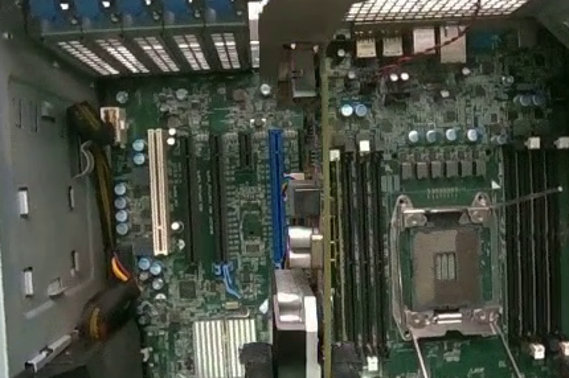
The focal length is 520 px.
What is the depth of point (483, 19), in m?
0.335
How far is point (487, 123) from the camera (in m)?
0.368
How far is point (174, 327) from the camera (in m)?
0.369
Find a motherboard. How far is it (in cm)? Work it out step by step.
Location: (445, 169)
Edges: (118, 242), (568, 226)
Size in pixels = √((568 - 118)² + (242 - 226)²) = 450 px
Physical size ≈ 31.9 cm
Depth = focal length · physical size / size in pixels = 520 · 31.9 / 450 = 36.9 cm
